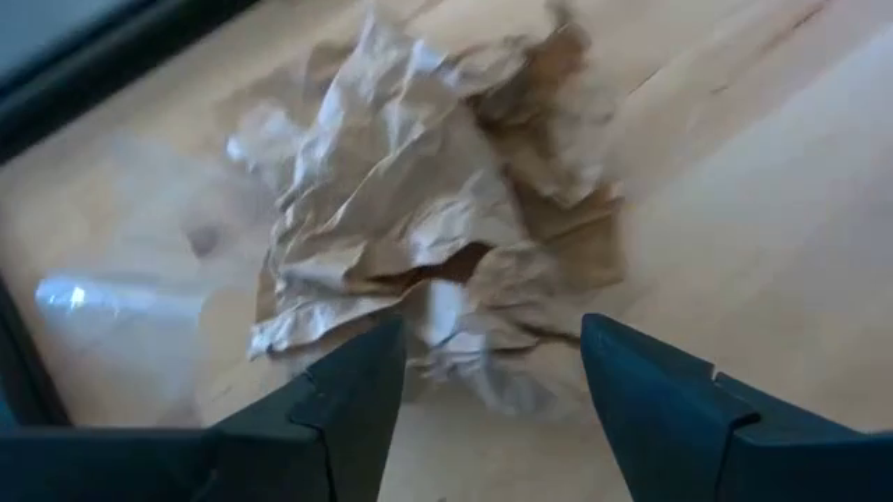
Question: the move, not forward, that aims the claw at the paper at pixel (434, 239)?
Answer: 1.5 centimetres left and 1.3 centimetres up.

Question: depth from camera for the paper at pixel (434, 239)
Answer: 13.9 centimetres.

